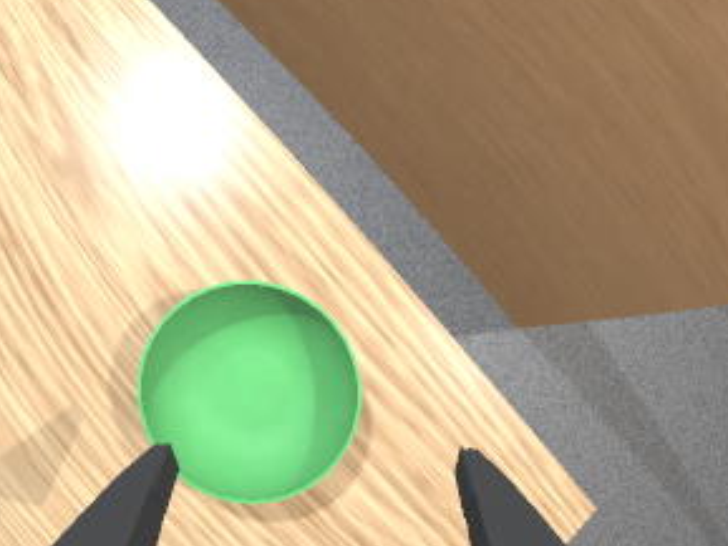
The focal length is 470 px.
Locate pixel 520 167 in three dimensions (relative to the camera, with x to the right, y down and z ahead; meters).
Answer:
(0.254, -0.173, 0.726)

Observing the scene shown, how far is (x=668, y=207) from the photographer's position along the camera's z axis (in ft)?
1.710

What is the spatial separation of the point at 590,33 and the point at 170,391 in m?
0.562

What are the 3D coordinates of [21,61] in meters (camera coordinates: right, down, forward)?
(-0.369, -0.231, 0.379)

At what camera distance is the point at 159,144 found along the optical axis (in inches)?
15.57

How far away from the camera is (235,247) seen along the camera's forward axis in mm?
395

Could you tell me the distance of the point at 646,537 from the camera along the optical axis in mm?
1136

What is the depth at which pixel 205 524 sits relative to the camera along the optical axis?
1.154ft

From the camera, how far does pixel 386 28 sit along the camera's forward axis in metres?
0.729

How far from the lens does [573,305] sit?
0.870 meters

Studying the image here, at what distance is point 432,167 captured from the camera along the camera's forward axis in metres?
0.950

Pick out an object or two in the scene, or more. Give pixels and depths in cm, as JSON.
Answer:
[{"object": "bowl", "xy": [250, 391], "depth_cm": 37.5}]
